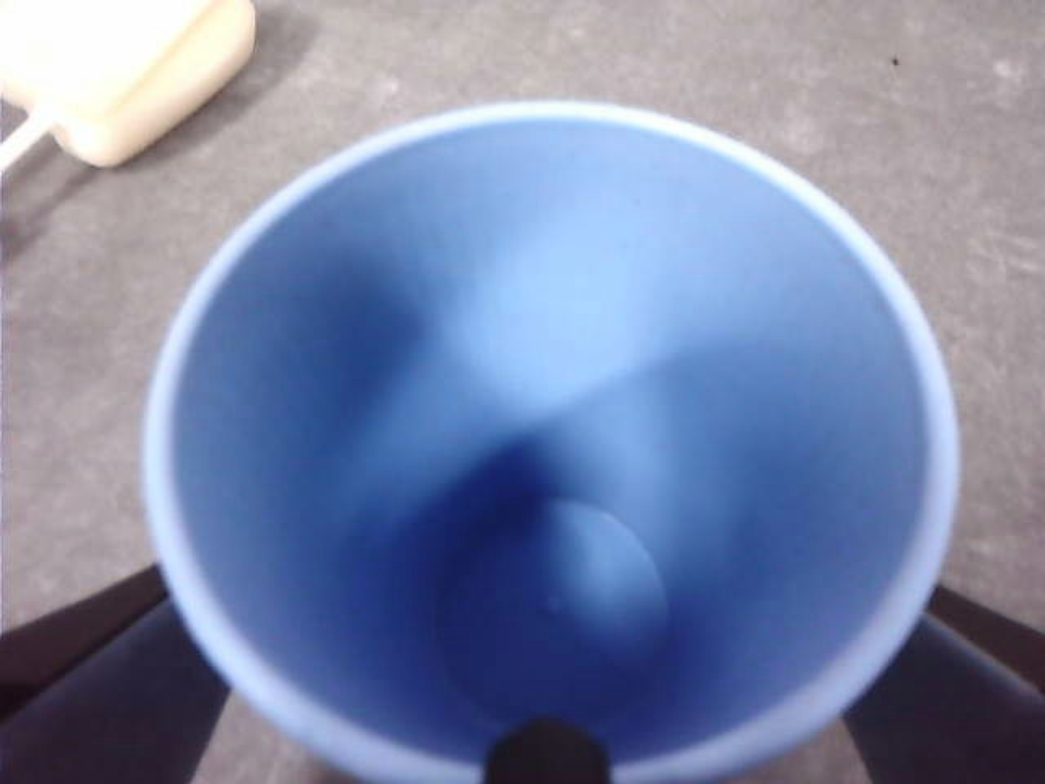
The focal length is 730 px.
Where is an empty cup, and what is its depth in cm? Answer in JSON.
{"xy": [541, 423], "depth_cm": 14.3}
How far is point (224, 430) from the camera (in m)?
0.084
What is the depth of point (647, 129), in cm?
9.4
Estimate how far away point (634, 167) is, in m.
0.098
